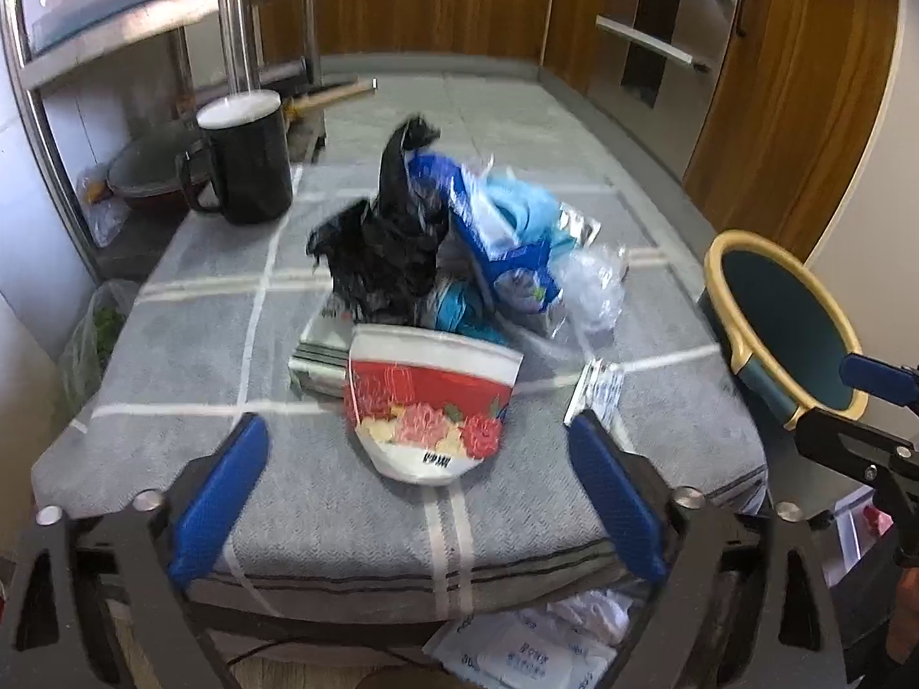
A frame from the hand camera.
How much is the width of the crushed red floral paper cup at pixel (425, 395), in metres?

I'd say 0.088 m.

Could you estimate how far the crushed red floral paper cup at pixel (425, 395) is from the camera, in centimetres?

I'd say 20.5 cm.

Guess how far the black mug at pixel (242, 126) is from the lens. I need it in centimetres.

Roughly 28.4 cm from the viewpoint.

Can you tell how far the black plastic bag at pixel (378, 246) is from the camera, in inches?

Somewhere near 8.5 in.

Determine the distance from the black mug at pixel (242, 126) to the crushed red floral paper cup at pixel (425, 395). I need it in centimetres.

Roughly 26.3 cm.

